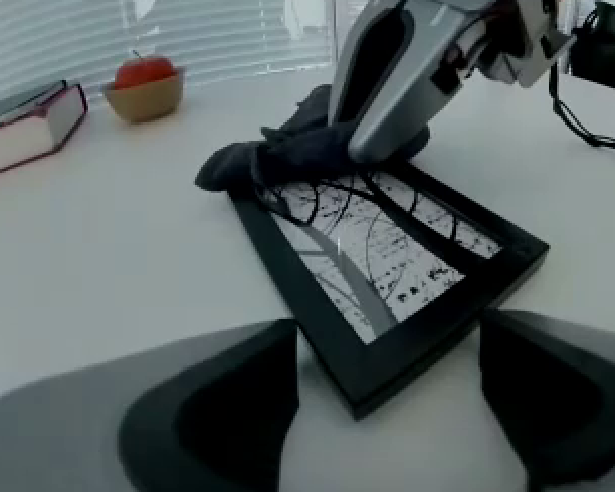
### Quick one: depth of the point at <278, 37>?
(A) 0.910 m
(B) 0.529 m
B

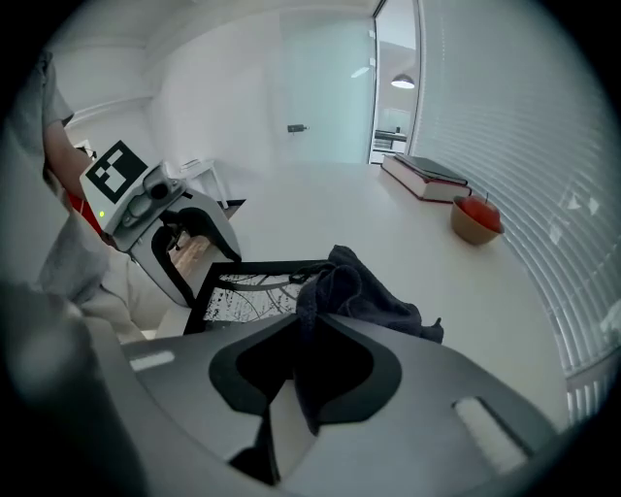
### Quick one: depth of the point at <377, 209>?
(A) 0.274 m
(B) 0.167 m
A

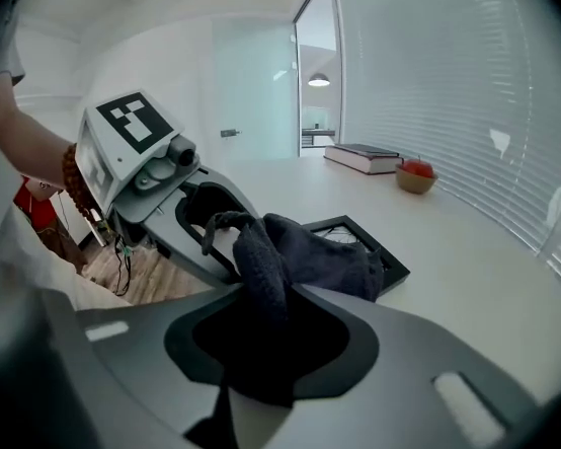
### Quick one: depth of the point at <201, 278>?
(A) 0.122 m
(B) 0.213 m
A

